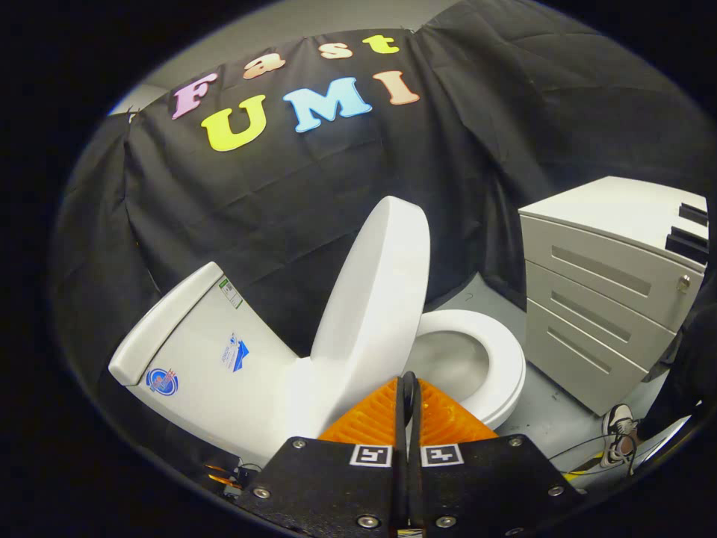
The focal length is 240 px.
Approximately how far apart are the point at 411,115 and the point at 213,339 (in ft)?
3.96

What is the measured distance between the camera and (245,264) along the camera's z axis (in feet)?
3.43

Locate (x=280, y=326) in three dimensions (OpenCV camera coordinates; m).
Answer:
(-0.428, 0.342, 1.202)

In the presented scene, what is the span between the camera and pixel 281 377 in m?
0.44

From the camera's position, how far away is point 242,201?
934 millimetres

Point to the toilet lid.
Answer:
(376, 288)

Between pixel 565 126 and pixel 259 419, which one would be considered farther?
pixel 565 126

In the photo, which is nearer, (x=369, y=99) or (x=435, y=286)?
(x=369, y=99)

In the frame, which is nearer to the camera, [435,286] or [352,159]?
[352,159]

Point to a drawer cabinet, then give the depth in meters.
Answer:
[610,299], 0.220 meters

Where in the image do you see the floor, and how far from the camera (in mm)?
[547,418], 371 mm

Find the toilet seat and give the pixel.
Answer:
(506, 359)

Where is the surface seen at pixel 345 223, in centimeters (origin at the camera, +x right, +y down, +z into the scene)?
(-6.4, -23.4, 106.3)

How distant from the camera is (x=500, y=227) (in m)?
1.01

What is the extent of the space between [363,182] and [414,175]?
0.788 feet

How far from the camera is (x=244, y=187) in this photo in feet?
3.00

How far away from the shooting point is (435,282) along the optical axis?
4.156ft

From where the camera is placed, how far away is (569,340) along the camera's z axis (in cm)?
35.5

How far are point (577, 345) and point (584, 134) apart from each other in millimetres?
825

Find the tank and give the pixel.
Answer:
[206,351]

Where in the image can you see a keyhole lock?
(684,282)

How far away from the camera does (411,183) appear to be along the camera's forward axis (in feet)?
3.38

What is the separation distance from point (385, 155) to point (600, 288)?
3.280 ft
